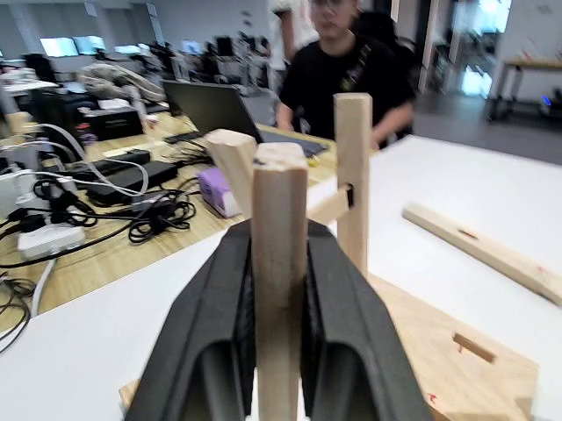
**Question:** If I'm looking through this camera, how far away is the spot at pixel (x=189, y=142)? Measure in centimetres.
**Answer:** Depth: 103.1 cm.

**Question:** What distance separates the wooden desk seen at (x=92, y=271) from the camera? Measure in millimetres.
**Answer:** The wooden desk seen at (x=92, y=271) sits about 434 mm away.

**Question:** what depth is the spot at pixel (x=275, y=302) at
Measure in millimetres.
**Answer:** Somewhere near 69 mm.

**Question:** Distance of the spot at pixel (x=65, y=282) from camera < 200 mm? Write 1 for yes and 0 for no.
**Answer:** 0

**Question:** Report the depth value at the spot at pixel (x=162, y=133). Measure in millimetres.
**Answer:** That's 1162 mm.

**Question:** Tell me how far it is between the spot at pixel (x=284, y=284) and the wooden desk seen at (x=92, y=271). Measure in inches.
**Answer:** It's about 19.0 in.

